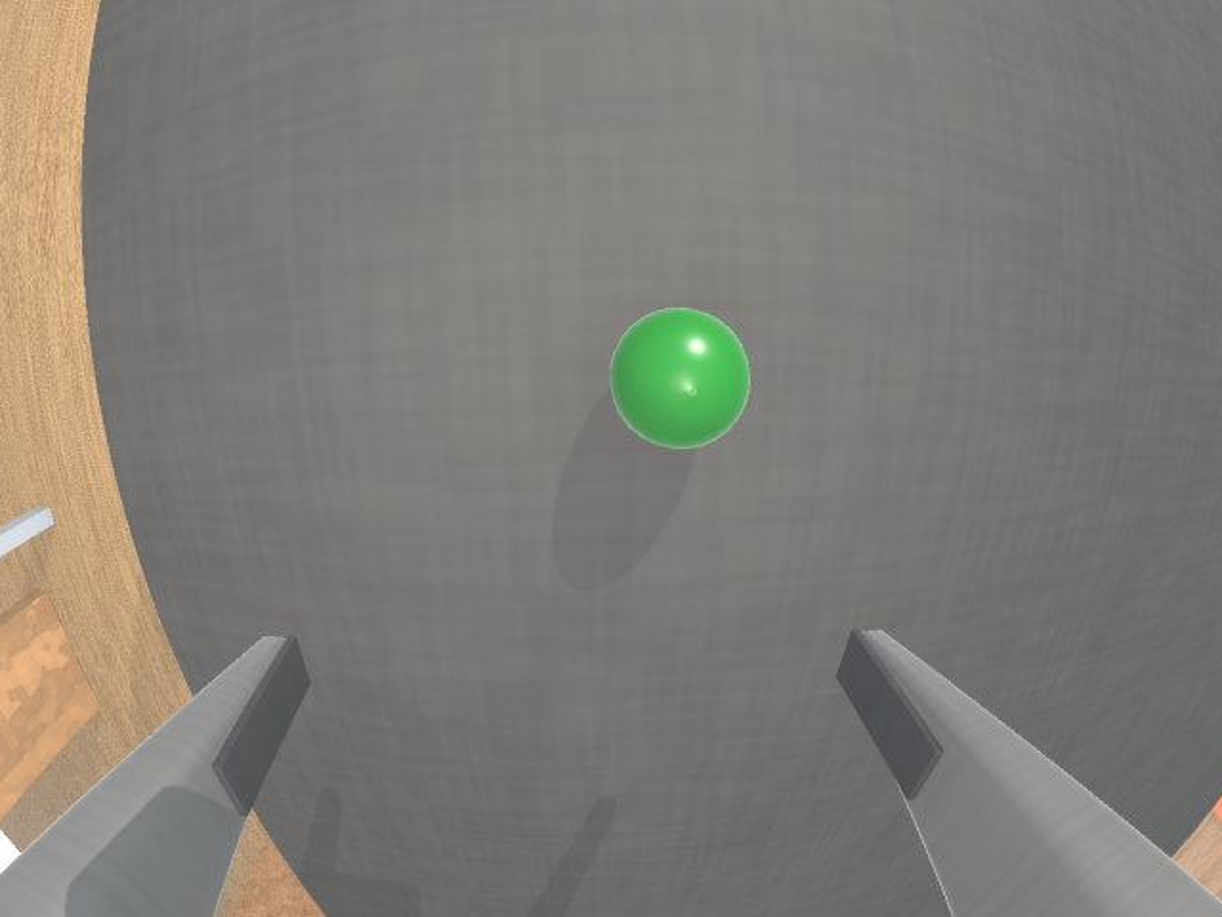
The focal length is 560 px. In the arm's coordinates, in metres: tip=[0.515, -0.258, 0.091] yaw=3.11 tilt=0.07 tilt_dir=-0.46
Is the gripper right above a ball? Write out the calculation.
Ball: at (680, 377)
Where the gripper would land: (582, 518)
Error right in the image ~ 0.020 m
Error up in the image ~ 0.046 m
Image right, in the arm's axes = (cos(yaw), sin(yaw)) = (cos(3.11), sin(3.11)) = (-1.000, 0.032)
Image up, in the arm's axes = (-sin(yaw), cos(yaw)) = (-0.032, -1.000)
Move = error right * image right + error up * image up = 0.020 * (-1.000, 0.032) + 0.046 * (-0.032, -1.000) = (-0.021, -0.045) m
New position = tip + move = (0.515, -0.258) + (-0.021, -0.045) = (0.494, -0.303) m
Length of the move = sqrt((-0.021)**2 + (-0.045)**2) = 0.050 m
Lined up (within 0.02 m)? 0.050 >= 0.02, so no
